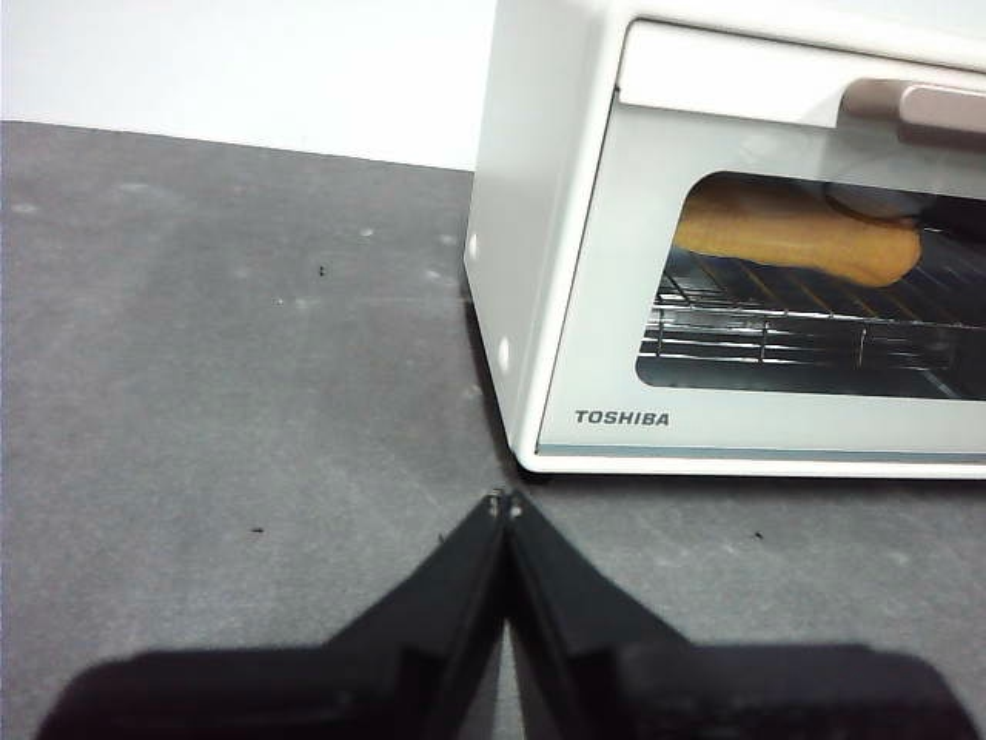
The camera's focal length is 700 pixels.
Query: What lateral correction lines the TCP up with the handle located at (929, 114) (centimeters)?
Result: Right: 12.2 centimeters
Query: In camera terms, does the TCP go up or down to point at the handle located at (929, 114)?
Result: Up
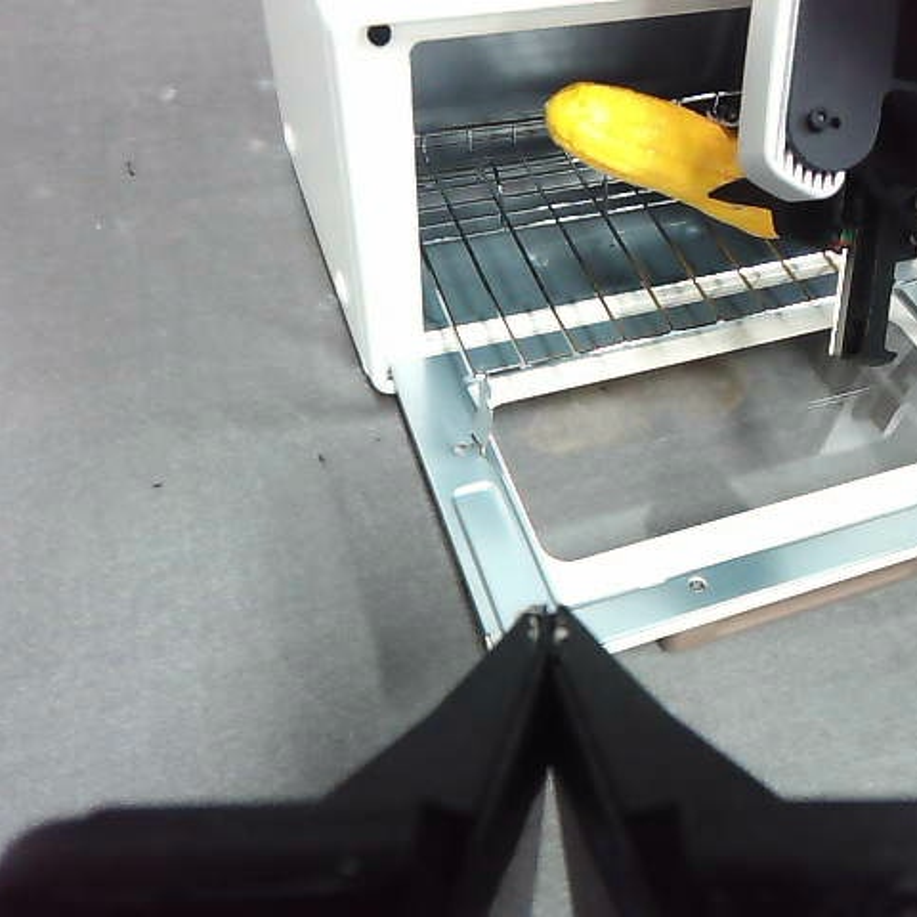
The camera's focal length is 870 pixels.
Query: What lateral correction lines the TCP up with the yellow corn located at (637, 138) (centimeters)?
Result: Right: 3.3 centimeters
Query: In camera terms, does the TCP go up or down to point at the yellow corn located at (637, 138)?
Result: Up
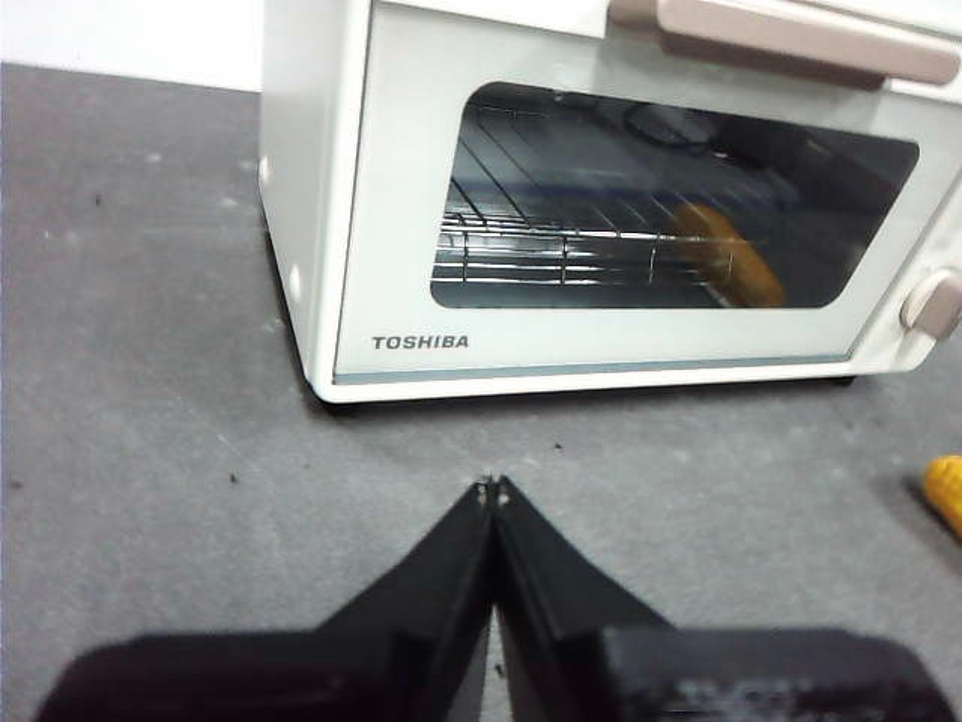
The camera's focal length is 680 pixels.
Query: What lateral correction lines the TCP up with the handle located at (819, 36) (centimeters)?
Result: Right: 10.2 centimeters
Query: In camera terms, does the TCP go up or down to point at the handle located at (819, 36)?
Result: Up
